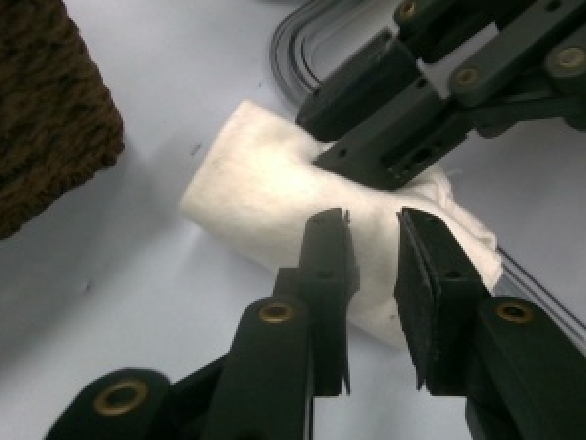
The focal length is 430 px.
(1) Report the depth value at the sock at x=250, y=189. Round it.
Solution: 10 centimeters
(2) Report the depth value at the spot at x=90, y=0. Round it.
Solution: 16 centimeters
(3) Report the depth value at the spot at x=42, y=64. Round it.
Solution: 10 centimeters
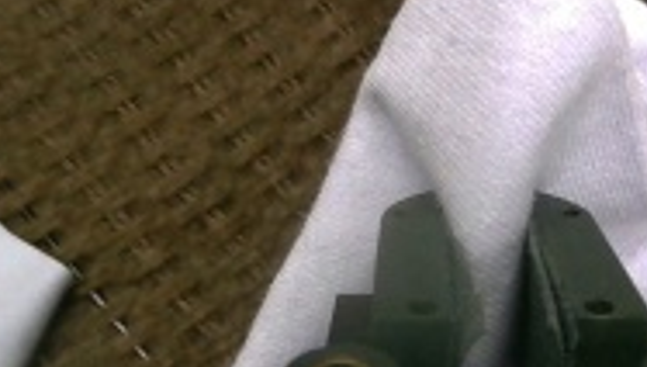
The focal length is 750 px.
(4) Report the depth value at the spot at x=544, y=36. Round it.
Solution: 9 centimeters
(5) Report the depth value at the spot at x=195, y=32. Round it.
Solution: 28 centimeters
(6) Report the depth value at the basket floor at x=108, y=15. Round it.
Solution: 28 centimeters
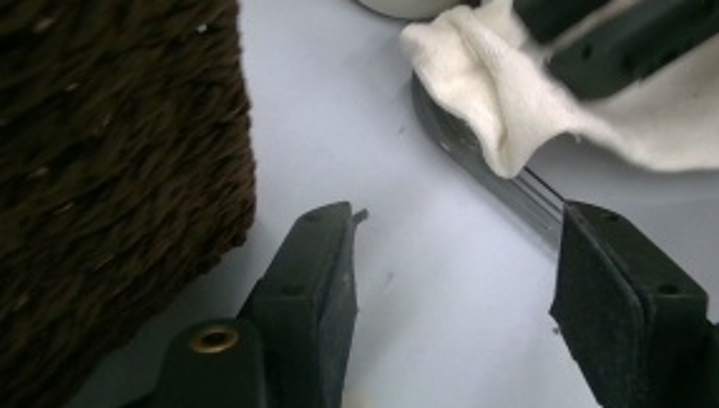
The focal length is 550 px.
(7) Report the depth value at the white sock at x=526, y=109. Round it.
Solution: 14 centimeters
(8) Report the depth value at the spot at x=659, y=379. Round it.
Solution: 7 centimeters
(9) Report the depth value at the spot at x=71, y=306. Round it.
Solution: 10 centimeters
